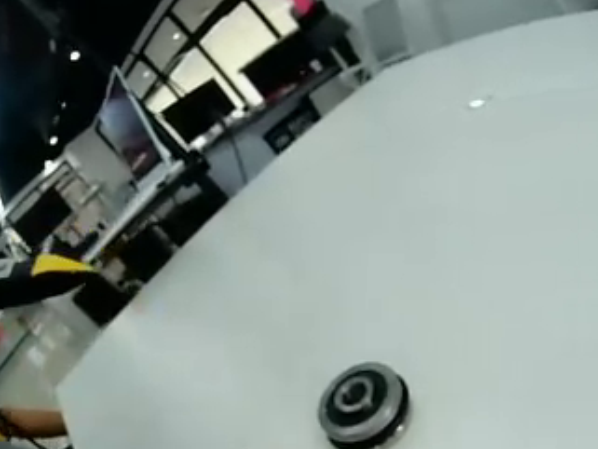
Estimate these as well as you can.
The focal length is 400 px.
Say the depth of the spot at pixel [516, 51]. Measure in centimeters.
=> 59.8 centimeters.
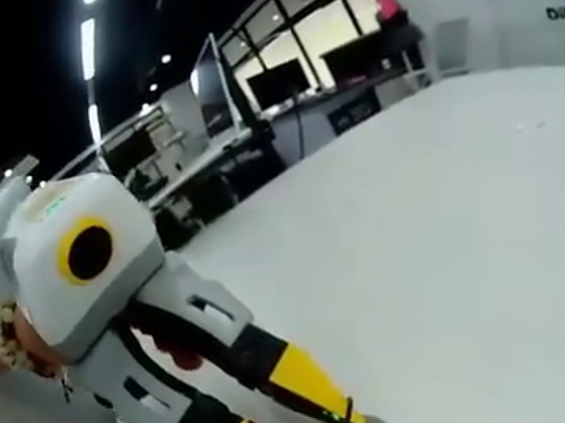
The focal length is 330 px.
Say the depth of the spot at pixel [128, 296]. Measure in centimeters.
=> 14.8 centimeters.
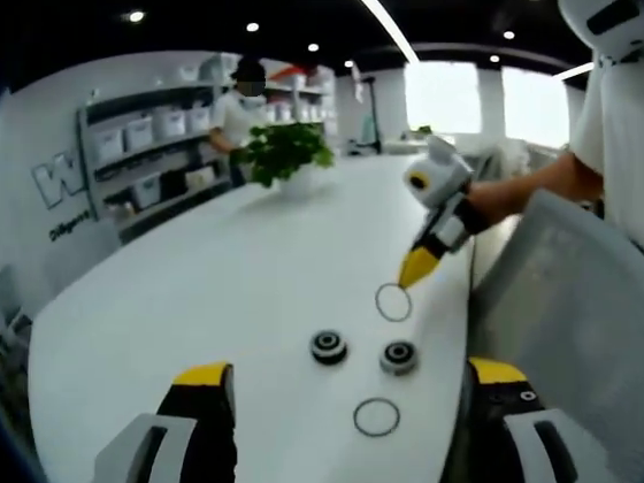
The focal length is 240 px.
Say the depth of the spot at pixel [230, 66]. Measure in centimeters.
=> 220.5 centimeters.
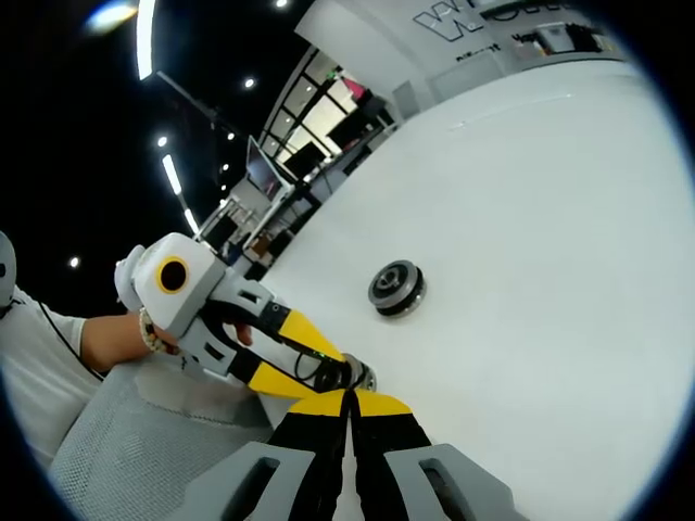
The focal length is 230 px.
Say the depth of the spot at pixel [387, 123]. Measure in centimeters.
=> 205.9 centimeters.
